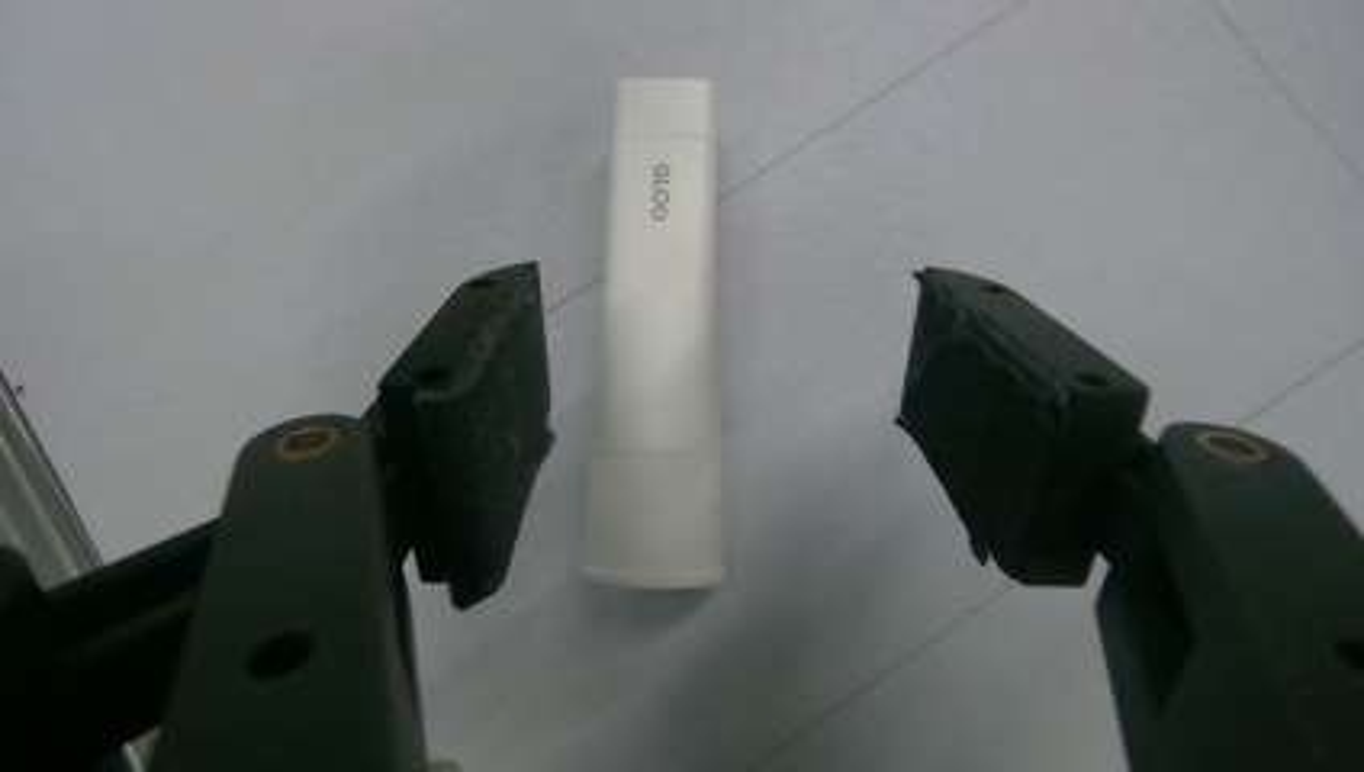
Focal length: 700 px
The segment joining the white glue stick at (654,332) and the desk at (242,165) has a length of 100 millimetres.
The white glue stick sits 121 millimetres from the camera.
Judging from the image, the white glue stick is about 89 millimetres long.
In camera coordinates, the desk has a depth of 147 millimetres.
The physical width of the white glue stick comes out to 20 millimetres.
